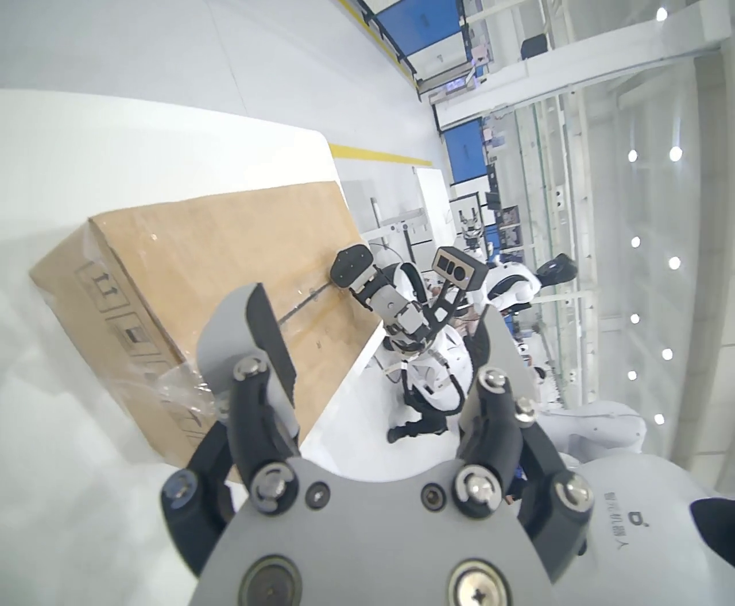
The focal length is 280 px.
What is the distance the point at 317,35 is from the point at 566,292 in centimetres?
619.3

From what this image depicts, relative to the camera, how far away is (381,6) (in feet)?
9.03

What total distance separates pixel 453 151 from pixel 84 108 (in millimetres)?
6806

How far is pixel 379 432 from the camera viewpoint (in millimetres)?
2130

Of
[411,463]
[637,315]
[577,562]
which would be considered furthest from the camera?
[637,315]

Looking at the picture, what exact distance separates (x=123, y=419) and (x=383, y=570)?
35.2 centimetres

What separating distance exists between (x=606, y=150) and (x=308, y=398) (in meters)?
6.92

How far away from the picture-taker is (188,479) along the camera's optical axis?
0.07 m

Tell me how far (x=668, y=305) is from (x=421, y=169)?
5.76 meters

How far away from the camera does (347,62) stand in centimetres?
240.4

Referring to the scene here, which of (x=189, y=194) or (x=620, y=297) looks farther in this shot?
(x=620, y=297)

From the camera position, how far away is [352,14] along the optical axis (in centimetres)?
260.6

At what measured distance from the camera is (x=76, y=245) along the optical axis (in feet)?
0.53

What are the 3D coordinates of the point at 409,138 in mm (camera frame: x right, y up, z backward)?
(498, 2417, -3971)

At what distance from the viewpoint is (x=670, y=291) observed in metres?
4.40

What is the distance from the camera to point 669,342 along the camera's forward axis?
465.8 cm

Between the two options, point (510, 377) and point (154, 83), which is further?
point (154, 83)

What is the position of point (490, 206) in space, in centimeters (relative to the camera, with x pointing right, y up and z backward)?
(220.7, 185.1, -526.0)

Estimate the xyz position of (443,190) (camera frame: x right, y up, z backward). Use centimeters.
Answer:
(54.3, 90.7, -220.0)

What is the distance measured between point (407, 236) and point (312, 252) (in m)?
3.14

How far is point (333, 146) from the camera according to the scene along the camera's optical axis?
204.9cm

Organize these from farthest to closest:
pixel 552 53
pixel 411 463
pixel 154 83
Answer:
1. pixel 552 53
2. pixel 411 463
3. pixel 154 83
